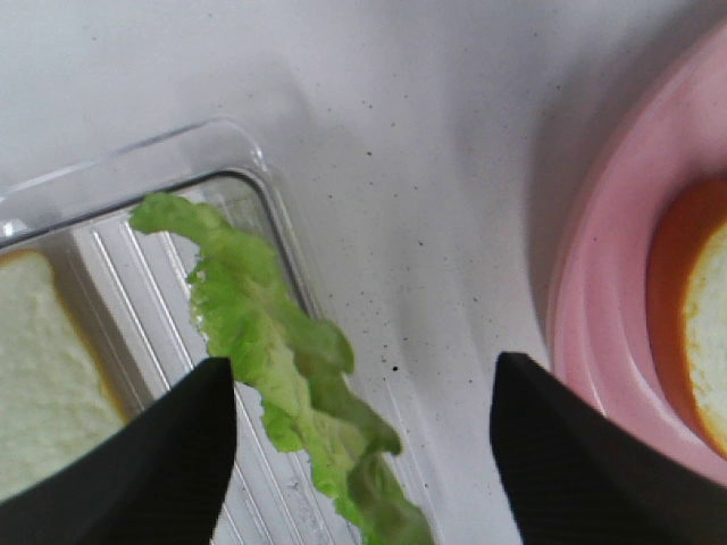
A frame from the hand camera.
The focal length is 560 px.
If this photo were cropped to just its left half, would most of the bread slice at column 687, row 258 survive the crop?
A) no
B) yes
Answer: A
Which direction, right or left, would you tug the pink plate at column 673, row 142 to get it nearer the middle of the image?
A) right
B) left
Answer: B
